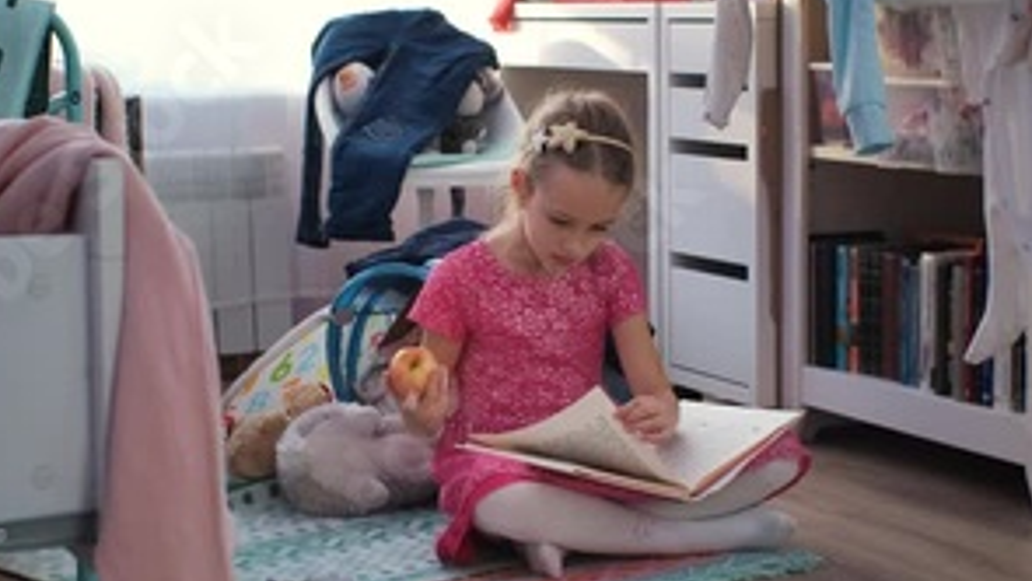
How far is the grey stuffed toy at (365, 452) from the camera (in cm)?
311.9
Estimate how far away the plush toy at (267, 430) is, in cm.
335.3
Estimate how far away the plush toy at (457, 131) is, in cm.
406.6
